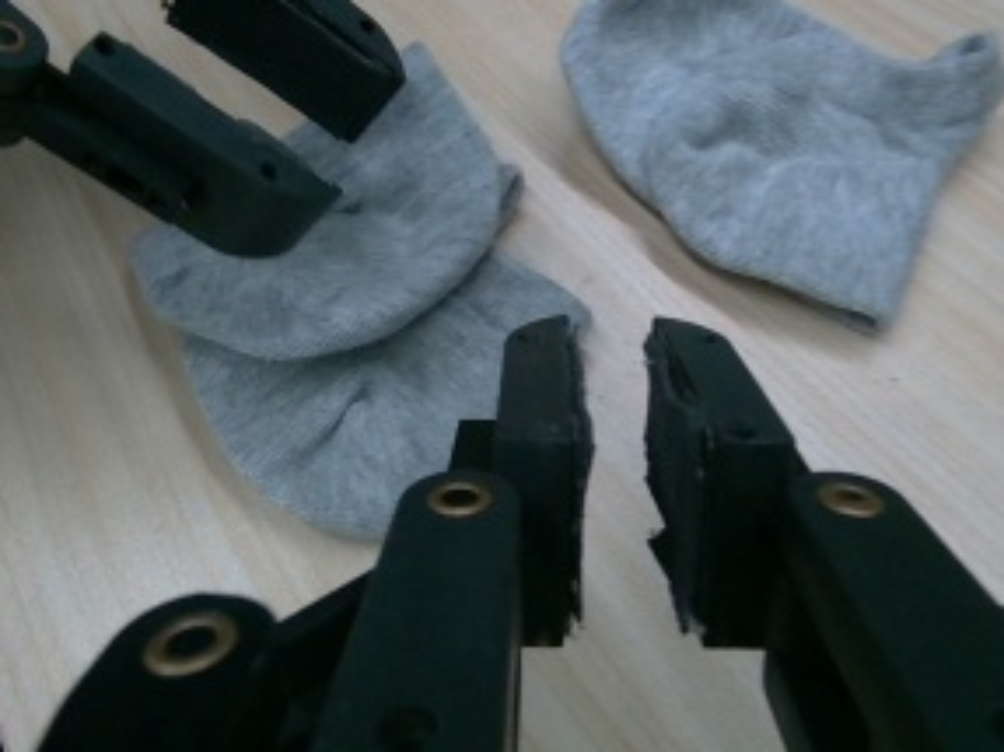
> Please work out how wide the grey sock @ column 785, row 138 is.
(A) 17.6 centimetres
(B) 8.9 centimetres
(B) 8.9 centimetres
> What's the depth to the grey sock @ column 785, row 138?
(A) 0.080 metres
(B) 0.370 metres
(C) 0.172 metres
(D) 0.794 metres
(C) 0.172 metres
